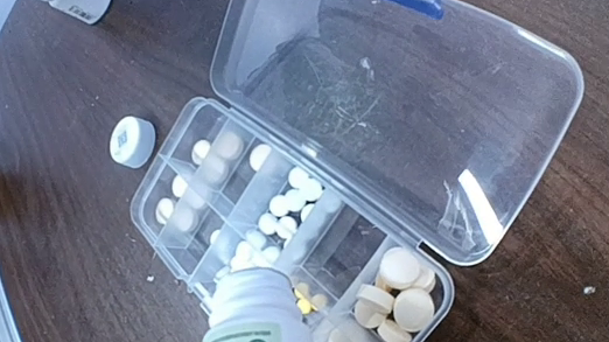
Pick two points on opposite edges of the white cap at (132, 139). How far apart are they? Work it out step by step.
True size ≈ 2.5 cm
Opposite edges: (124, 165), (140, 119)
Size in pixels = √((140 - 124)² + (165 - 119)²) = 49 px
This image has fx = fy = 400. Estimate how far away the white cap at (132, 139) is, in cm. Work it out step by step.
Distance = focal length · true size / size in pixels = 400 · 2.5 / 49 = 20.4 cm
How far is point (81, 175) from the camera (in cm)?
23.9
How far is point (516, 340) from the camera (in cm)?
9.8
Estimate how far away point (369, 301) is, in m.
0.12
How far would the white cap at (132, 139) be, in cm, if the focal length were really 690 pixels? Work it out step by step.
Distance = focal length · true size / size in pixels = 690 · 2.5 / 49 = 35.2 cm
